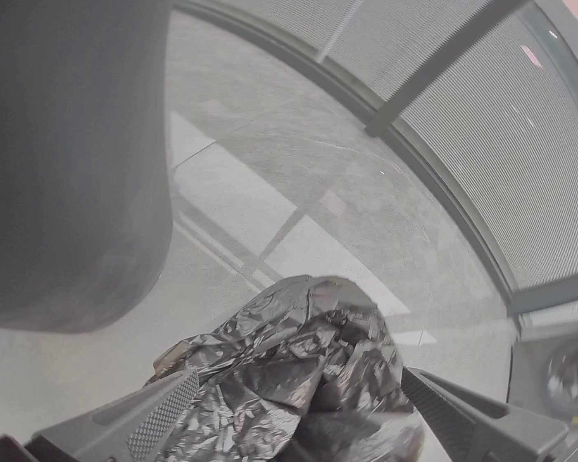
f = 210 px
- is the surface at column 358, row 325 nearer to camera compared to the surface at column 124, row 201
= no
- Depth estimate for the surface at column 315, row 185, please. Answer in centimetres. Digits only.
= 60.0
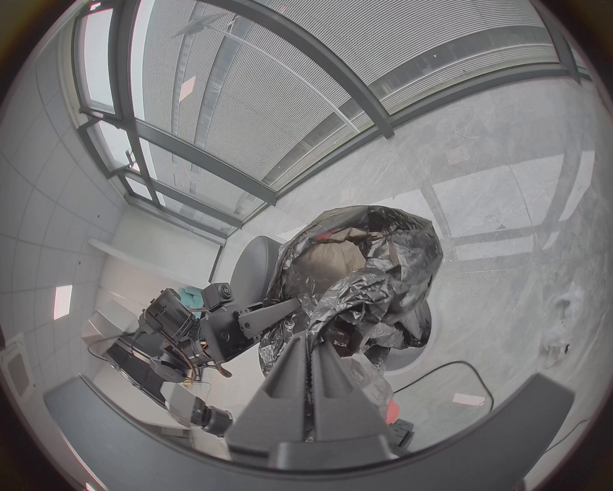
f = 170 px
- is the surface at column 158, row 312 nearer to camera compared to the surface at column 442, row 211
= yes
- Depth estimate for the surface at column 373, row 164, please. Answer in centimetres. Digits only.
= 87.9
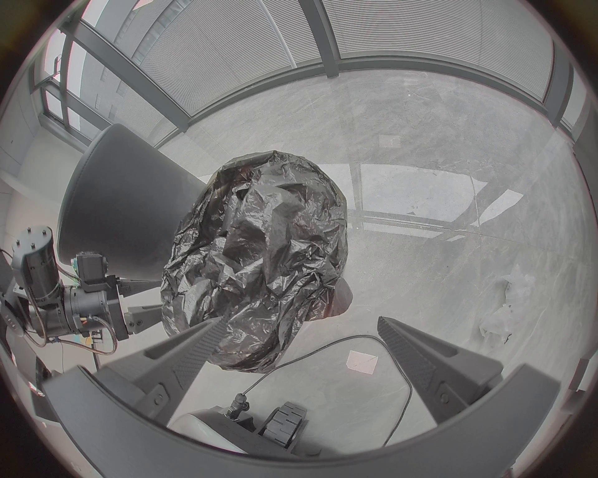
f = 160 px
- is the surface at column 410, row 236 nearer to camera compared to the surface at column 371, row 114
= yes
- Depth estimate for the surface at column 365, row 283, please. Answer in centimetres. Digits only.
= 33.9
